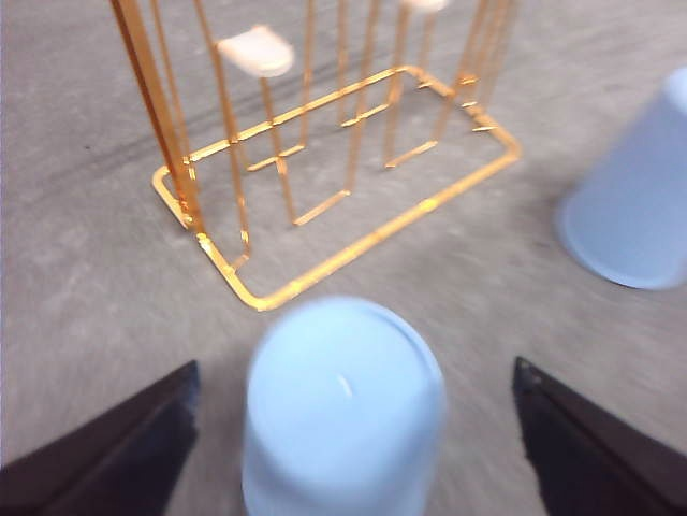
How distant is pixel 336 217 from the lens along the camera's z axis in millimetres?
316

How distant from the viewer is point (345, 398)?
0.142m

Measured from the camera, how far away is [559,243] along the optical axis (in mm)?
316

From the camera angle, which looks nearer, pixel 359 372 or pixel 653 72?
pixel 359 372

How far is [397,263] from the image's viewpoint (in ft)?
0.980

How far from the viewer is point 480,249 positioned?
30.9 centimetres

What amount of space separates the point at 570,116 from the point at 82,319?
37.1cm

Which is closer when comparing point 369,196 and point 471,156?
point 369,196

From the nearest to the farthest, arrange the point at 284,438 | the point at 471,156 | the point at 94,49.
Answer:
the point at 284,438 < the point at 471,156 < the point at 94,49

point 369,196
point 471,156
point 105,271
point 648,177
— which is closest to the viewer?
point 648,177

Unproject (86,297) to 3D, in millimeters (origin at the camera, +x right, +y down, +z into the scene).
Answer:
(-151, 22, 274)

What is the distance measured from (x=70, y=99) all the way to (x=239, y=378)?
262 millimetres

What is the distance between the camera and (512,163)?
0.355 m

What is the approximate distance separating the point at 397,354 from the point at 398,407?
0.053 feet

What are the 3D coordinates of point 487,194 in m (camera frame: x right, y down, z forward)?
(0.090, -0.044, 0.337)

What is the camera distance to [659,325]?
11.23 inches

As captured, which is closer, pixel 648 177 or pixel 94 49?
pixel 648 177

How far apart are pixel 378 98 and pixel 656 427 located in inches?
11.28

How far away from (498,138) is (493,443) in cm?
22.5

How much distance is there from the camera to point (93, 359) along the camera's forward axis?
0.254 meters

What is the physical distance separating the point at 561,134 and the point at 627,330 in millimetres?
165

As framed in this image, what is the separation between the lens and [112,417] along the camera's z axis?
0.094 m

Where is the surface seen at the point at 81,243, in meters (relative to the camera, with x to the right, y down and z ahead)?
(-0.166, -0.008, 0.294)
